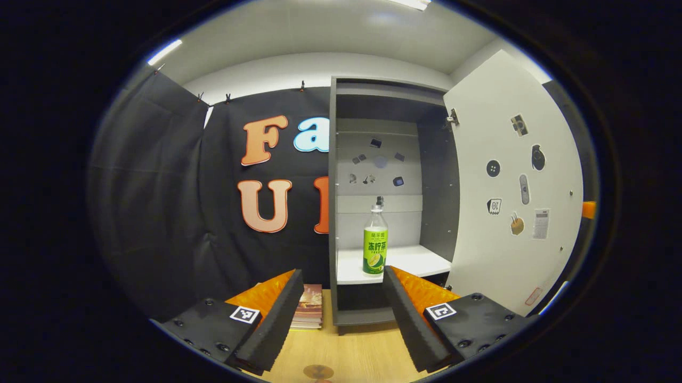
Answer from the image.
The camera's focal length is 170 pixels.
[INFO] can see the grey cabinet: Y.
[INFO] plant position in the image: Not in this picture.
